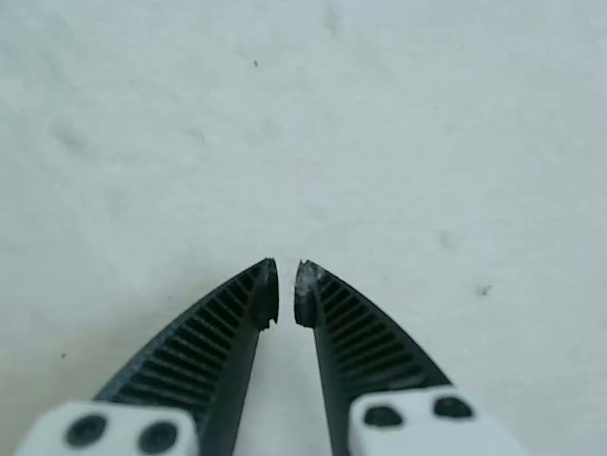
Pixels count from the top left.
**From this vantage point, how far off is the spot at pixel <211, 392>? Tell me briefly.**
The spot at pixel <211, 392> sits 8.7 cm from the camera.

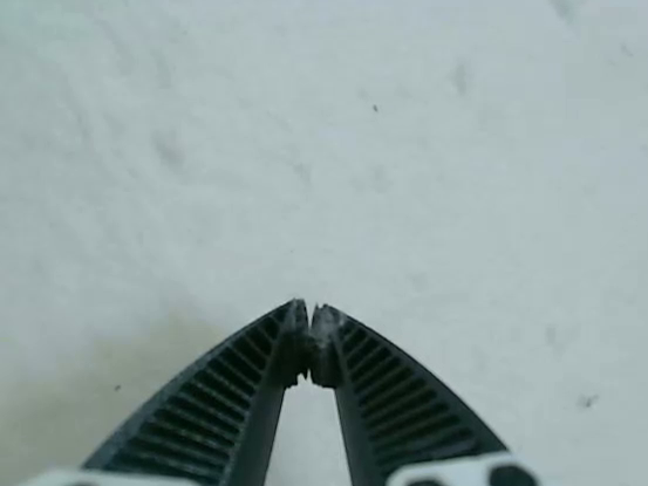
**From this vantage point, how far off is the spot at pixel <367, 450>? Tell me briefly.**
The spot at pixel <367, 450> sits 8.9 cm from the camera.

